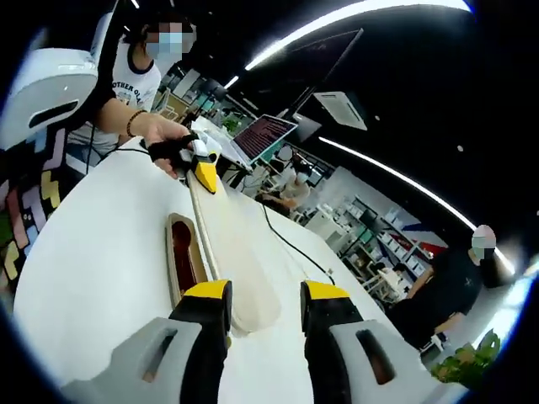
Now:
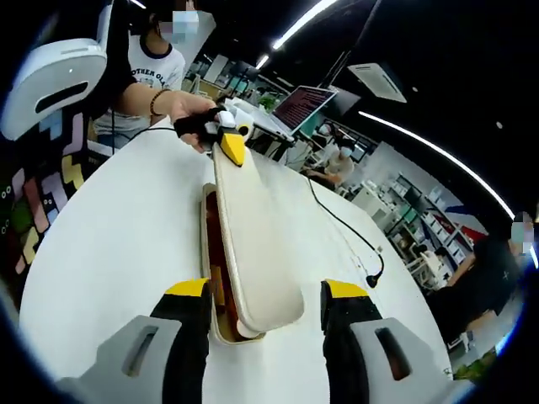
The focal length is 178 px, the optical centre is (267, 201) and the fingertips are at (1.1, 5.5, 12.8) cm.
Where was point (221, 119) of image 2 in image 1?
[196, 147]
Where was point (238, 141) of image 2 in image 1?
[212, 170]
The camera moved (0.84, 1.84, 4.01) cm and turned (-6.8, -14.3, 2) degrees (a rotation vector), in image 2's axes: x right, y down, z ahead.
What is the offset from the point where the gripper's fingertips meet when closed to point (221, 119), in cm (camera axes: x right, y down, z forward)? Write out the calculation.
Match in image 1: (196, 147)
Lens distortion: too large to triangulate
Depth by eye: about 23.2 cm
Right of the camera: about -6.5 cm
Down from the camera: about -12.0 cm
From the fingertips = (right, down, depth) - fingertips = (-6.5, -12.0, 23.2) - (1.1, 5.5, 12.8) = (-7.6, -17.5, 10.4) cm
Would closing now pinch that exact spot? no
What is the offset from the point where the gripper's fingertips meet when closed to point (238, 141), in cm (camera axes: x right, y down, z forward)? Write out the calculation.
Match in image 1: (212, 170)
Lens distortion: too large to triangulate
Depth by eye: about 22.5 cm
Right of the camera: about -3.8 cm
Down from the camera: about -8.0 cm
From the fingertips = (right, down, depth) - fingertips = (-3.8, -8.0, 22.5) - (1.1, 5.5, 12.8) = (-4.9, -13.5, 9.7) cm
Would closing now pinch that exact spot? no
